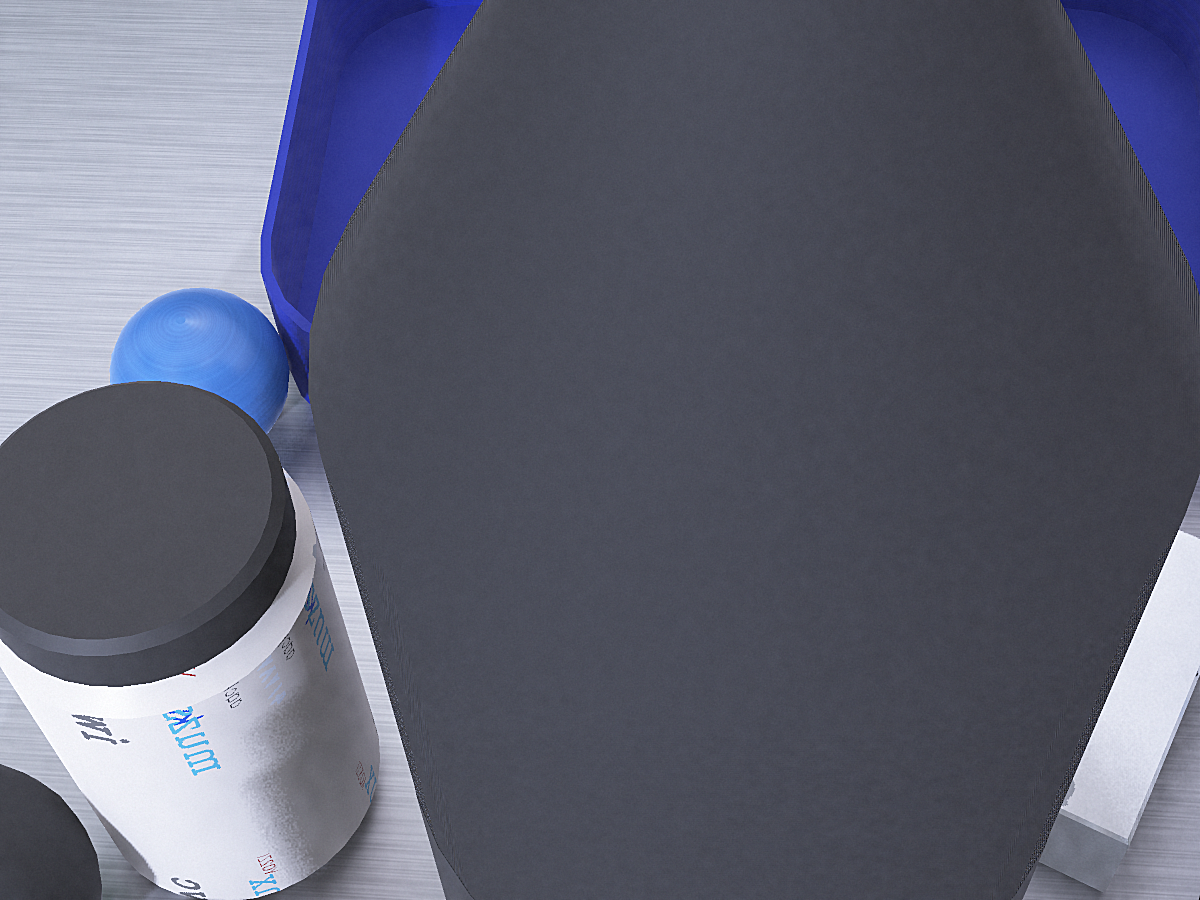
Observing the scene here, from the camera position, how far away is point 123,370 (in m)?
0.429

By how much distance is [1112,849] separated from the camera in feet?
1.206

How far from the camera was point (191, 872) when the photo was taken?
37.1 centimetres

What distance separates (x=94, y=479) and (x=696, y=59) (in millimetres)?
214

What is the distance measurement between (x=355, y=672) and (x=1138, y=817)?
161 mm

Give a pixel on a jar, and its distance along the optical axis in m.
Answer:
(182, 638), 0.302 m

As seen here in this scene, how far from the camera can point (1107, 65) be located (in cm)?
52.0

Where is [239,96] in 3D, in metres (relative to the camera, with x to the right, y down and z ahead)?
(-0.105, -0.103, 0.529)

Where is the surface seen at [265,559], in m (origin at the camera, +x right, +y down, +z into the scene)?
(-0.057, 0.019, 0.309)

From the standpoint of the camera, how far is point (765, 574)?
0.481 ft

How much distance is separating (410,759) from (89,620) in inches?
4.09

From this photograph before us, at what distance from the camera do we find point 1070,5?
0.533 metres

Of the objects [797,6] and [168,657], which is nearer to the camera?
[797,6]

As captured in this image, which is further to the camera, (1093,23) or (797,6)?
(1093,23)

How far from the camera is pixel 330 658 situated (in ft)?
1.138

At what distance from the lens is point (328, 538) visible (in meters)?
0.442

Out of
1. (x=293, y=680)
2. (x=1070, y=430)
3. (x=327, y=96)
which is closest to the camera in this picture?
(x=1070, y=430)

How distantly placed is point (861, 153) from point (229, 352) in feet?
1.030
